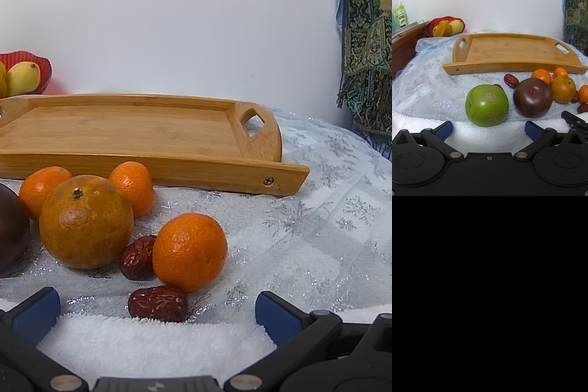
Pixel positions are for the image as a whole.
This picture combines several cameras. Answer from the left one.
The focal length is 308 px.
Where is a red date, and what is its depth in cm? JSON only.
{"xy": [158, 302], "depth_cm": 13.8}
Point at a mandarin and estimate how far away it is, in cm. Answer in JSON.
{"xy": [188, 256], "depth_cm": 14.3}
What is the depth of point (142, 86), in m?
0.71
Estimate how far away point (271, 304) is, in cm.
11.8
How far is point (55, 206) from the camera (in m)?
0.15
